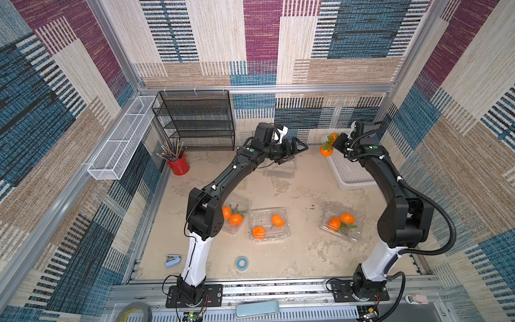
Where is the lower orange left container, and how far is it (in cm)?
(235, 220), 87.7 cm
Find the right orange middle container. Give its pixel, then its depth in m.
(276, 219), 0.888 m
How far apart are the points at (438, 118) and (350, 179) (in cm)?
44.5
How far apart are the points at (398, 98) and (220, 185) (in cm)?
95.5
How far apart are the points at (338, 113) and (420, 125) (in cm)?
37.9
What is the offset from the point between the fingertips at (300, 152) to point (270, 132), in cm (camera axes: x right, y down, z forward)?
-13.0, -5.8, -13.1
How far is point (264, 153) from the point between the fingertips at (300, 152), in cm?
20.3
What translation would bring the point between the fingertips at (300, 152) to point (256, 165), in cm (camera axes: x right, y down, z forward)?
-17.9, 5.7, -15.3
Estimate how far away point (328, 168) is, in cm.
111.1
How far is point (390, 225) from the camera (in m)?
0.500
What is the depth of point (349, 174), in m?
1.082
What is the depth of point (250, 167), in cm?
64.3
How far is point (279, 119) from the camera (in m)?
1.129
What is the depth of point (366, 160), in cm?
64.1
